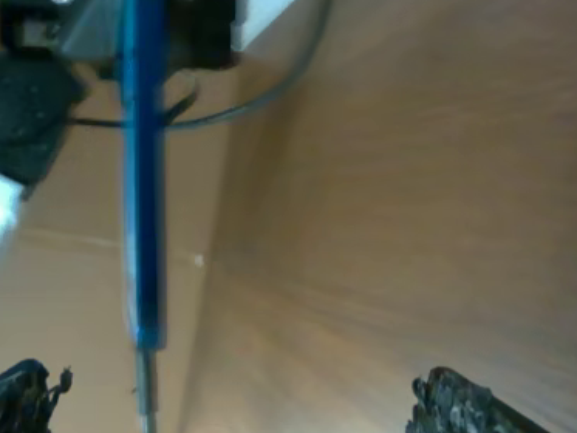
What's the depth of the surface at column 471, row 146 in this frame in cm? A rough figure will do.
35
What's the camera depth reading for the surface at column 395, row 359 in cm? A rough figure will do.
38
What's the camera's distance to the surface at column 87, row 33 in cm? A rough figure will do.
17
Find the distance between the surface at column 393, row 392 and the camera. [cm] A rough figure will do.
38
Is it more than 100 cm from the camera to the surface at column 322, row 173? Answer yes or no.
no
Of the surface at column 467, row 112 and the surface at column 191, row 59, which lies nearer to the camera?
surface at column 191, row 59
